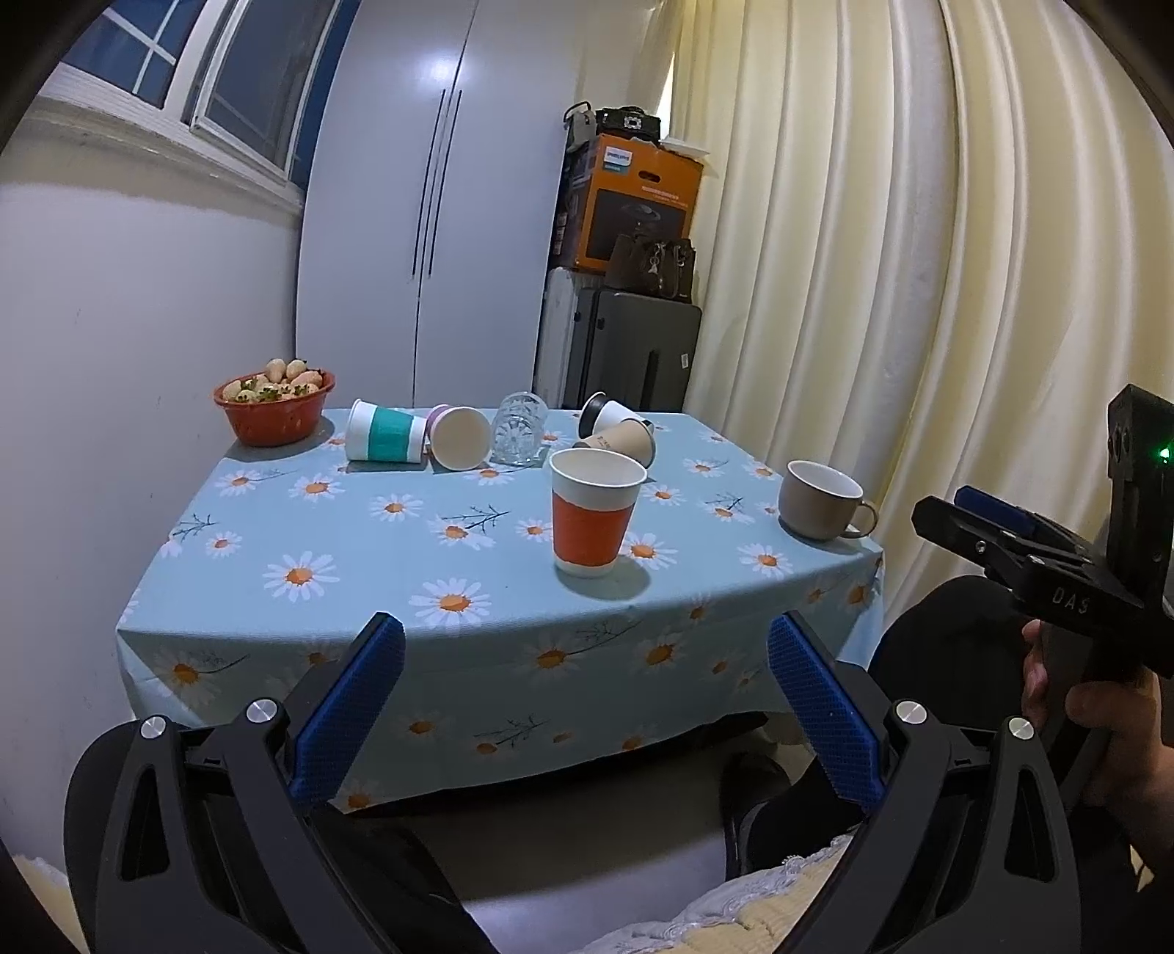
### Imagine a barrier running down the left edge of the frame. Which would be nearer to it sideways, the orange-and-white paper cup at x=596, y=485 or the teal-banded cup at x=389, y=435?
The teal-banded cup.

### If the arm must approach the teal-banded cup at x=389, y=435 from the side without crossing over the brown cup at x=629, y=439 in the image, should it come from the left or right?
Left.

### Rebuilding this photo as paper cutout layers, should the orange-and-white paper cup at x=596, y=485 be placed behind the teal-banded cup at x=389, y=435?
No.

